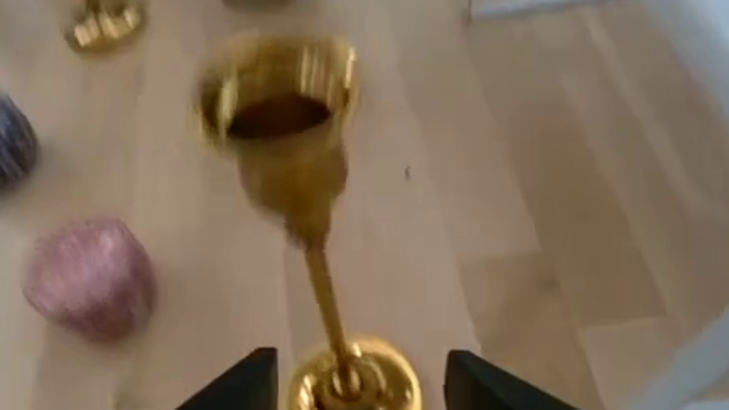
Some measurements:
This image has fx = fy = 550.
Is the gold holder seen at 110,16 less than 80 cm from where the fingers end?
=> yes
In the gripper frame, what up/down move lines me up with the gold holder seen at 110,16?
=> up: 10.2 cm
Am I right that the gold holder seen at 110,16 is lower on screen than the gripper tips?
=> no
